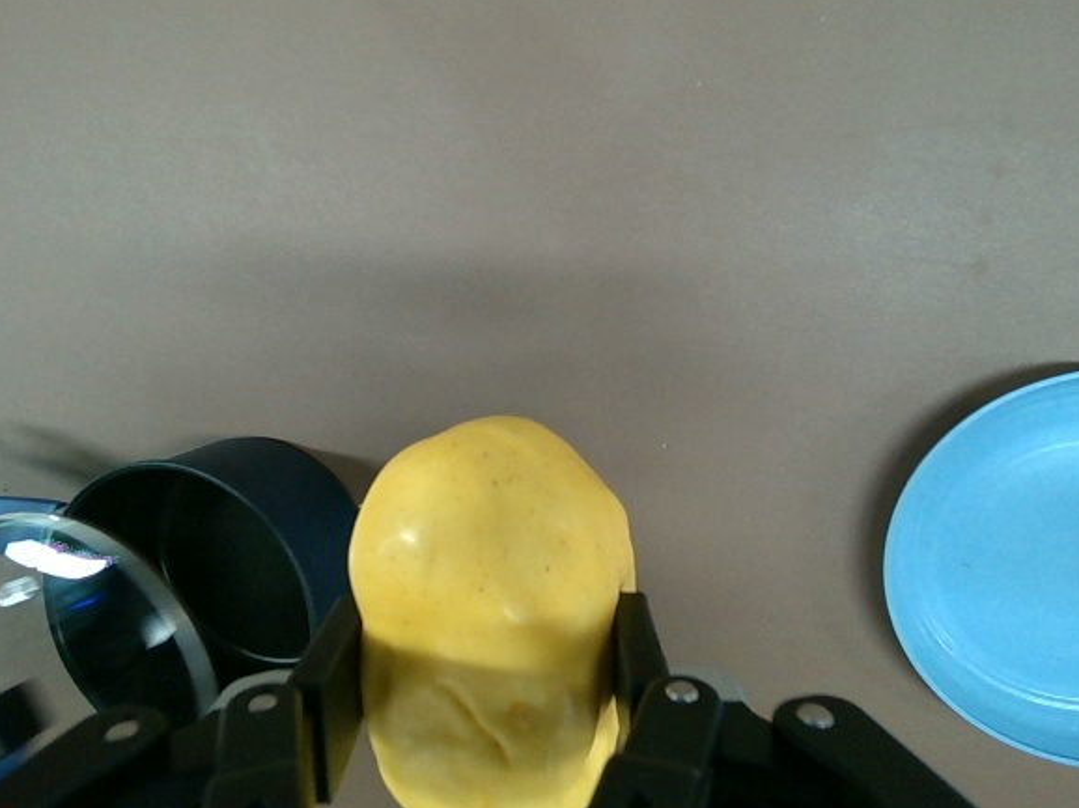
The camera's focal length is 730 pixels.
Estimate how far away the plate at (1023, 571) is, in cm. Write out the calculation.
Physical size ≈ 17.6 cm
Edges: (1007, 394), (1007, 743)
Size in pixels = 743 - 394 = 349 px
Distance from the camera = focal length * physical size / size in pixels = 730 * 17.6 / 349 = 36.8 cm
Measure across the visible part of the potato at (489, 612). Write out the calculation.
Physical size ≈ 4.9 cm
Edges: (359, 612), (615, 612)
Size in pixels = 615 - 359 = 256 px
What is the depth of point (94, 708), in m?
0.399
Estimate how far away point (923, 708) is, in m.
0.384
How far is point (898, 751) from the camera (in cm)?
9.7
